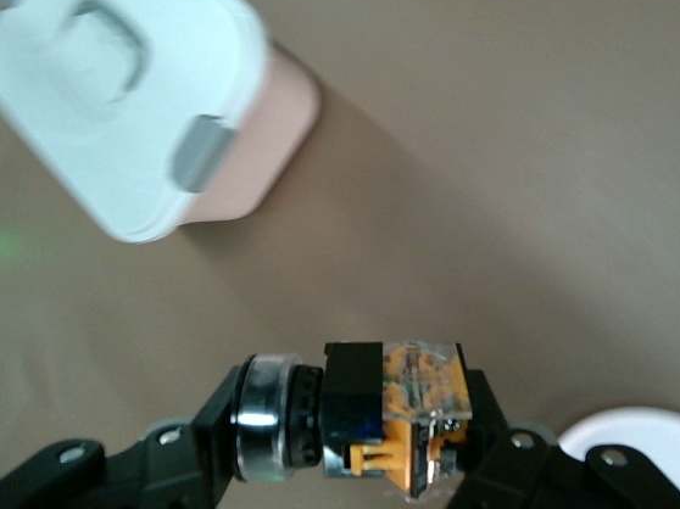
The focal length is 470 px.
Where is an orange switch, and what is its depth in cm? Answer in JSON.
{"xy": [396, 412], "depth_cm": 12.4}
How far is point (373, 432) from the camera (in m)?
0.124
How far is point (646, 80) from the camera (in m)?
0.410
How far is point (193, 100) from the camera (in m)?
0.375
